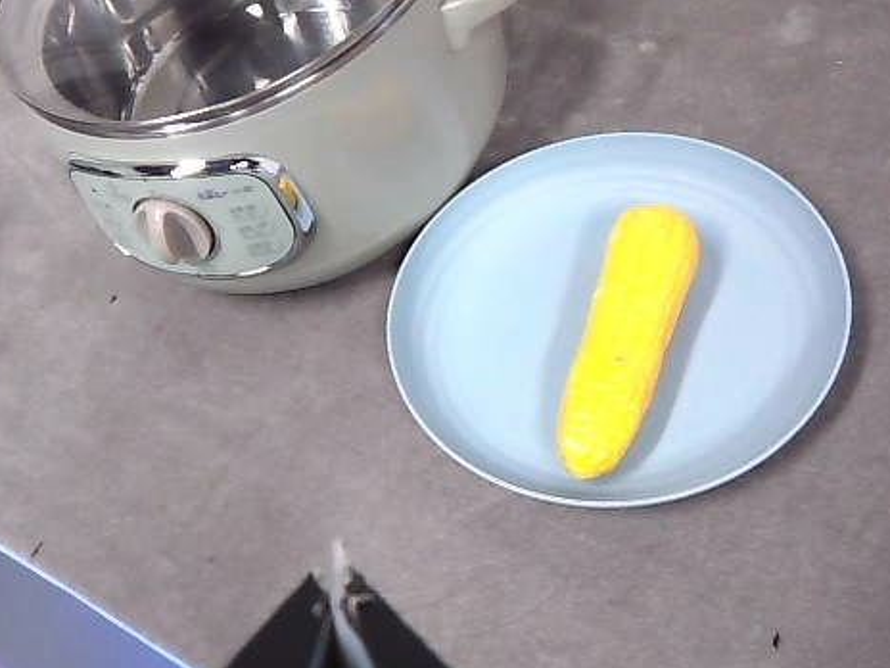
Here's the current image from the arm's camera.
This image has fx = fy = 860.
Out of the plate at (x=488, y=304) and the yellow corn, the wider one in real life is the plate.
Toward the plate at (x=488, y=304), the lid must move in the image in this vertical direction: down.
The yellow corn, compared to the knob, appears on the right side in the image.
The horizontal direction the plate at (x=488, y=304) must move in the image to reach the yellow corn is right.
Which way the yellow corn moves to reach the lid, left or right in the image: left.
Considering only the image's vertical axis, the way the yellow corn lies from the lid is down.
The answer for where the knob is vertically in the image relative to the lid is down.
